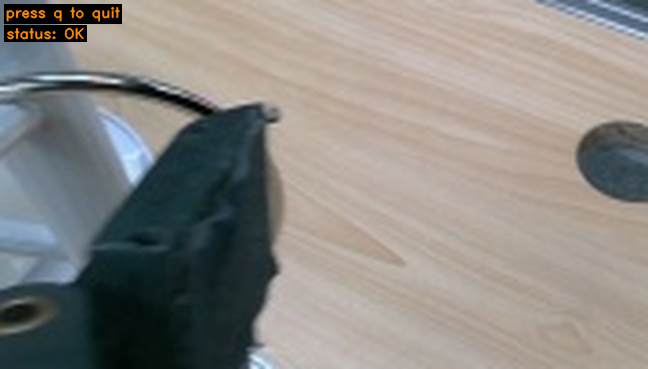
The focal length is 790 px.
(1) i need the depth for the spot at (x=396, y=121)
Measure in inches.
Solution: 15.3
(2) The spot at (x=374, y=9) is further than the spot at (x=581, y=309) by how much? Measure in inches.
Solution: 5.1
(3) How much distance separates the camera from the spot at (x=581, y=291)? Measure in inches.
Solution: 12.6
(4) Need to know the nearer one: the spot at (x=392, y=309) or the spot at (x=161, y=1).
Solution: spot at (x=392, y=309)
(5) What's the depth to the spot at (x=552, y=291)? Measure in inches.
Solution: 12.7
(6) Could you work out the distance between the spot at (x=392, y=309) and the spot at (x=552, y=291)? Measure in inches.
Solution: 2.6
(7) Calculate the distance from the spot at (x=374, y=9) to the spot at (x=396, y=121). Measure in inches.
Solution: 3.5
